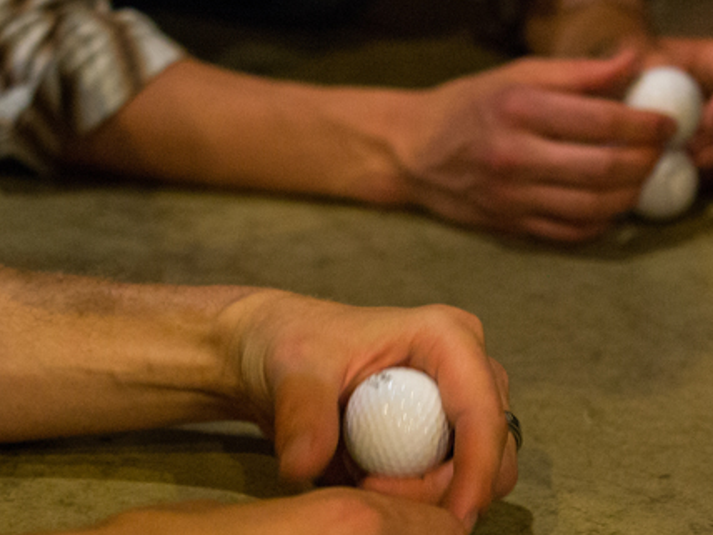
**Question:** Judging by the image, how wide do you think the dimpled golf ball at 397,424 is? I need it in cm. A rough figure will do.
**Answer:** 4 centimeters

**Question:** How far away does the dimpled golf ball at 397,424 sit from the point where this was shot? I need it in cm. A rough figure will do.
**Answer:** 59 centimeters

